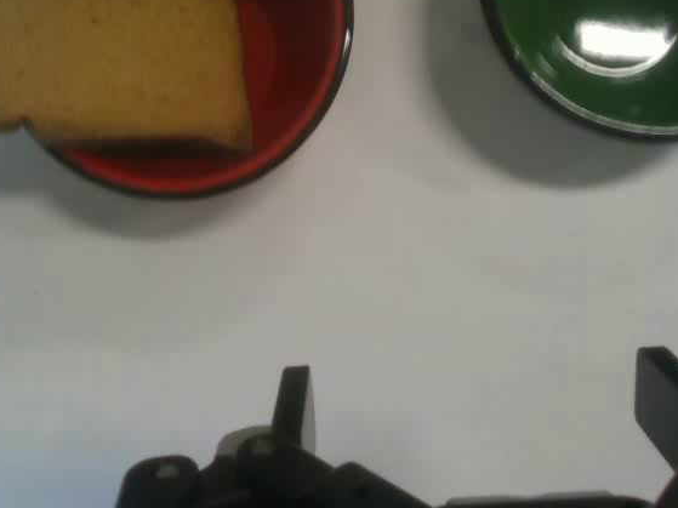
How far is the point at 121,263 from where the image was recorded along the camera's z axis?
15.69 inches

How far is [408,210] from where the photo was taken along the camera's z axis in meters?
0.40

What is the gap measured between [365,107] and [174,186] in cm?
12.0

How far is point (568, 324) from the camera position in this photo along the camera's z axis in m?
0.40

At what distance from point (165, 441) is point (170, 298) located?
0.08 m

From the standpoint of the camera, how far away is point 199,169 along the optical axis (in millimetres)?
348

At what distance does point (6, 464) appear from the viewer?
15.72 inches

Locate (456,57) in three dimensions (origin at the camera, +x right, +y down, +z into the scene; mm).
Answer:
(64, -106, 398)

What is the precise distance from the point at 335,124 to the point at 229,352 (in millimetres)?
137

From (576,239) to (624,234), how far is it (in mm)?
25

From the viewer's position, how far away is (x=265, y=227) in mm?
399

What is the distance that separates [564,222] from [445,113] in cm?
8.8

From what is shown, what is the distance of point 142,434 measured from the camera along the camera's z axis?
0.40 meters

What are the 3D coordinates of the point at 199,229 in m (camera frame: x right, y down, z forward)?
(-0.076, -0.013, 0.399)

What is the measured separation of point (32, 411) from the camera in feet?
1.31

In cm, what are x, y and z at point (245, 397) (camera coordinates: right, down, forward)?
(-5.1, 7.8, 40.0)

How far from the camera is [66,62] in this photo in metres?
0.32

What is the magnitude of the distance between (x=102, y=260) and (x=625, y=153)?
0.29 m
